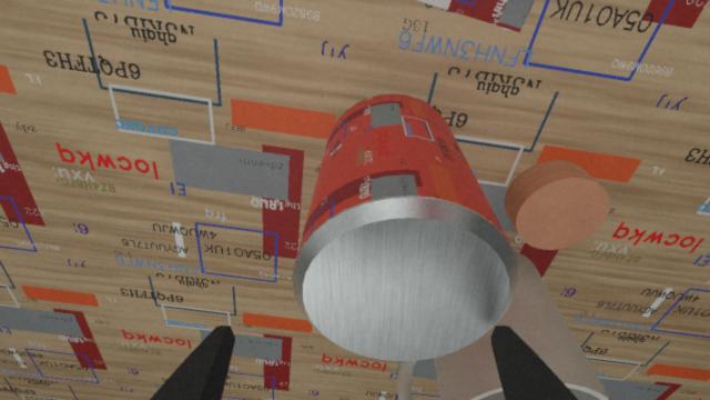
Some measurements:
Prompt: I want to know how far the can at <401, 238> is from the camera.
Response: Maybe 3.9 inches.

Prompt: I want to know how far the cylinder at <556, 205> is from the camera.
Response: Maybe 7.7 inches.

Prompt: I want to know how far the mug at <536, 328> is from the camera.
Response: Maybe 7.2 inches.

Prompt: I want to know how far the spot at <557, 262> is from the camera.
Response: Maybe 9.6 inches.

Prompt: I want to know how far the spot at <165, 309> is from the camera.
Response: Maybe 11.4 inches.

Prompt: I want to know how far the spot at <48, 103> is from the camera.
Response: Maybe 7.8 inches.

